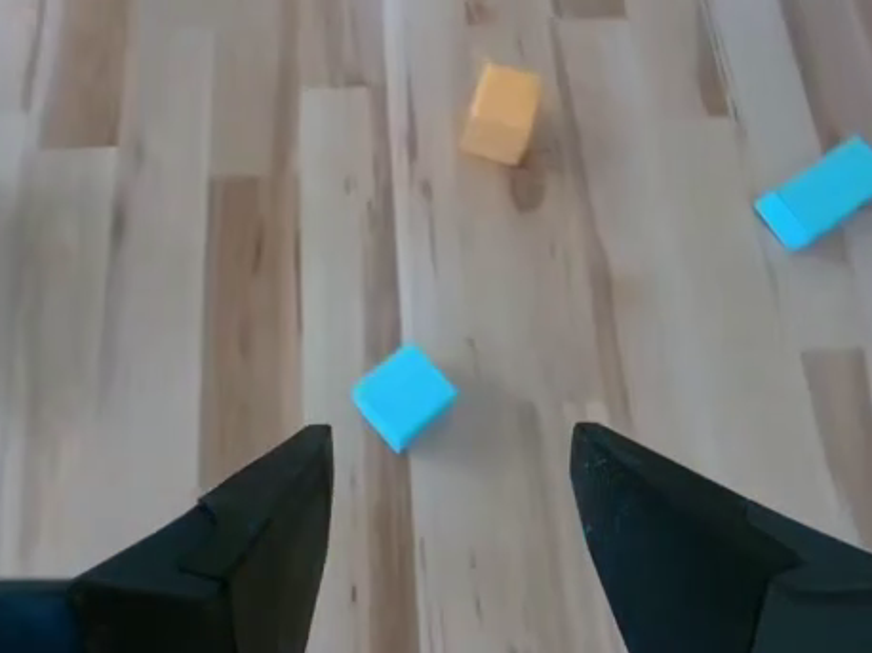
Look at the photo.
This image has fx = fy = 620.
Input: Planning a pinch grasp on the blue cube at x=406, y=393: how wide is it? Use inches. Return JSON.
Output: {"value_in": 1.3}
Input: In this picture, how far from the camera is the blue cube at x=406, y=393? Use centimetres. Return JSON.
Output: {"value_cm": 24.1}
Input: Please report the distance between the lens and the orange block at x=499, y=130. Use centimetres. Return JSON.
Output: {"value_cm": 28.0}
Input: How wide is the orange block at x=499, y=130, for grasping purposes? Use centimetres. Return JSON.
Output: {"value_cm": 2.8}
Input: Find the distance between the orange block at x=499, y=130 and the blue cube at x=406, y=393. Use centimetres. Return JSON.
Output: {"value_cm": 13.0}
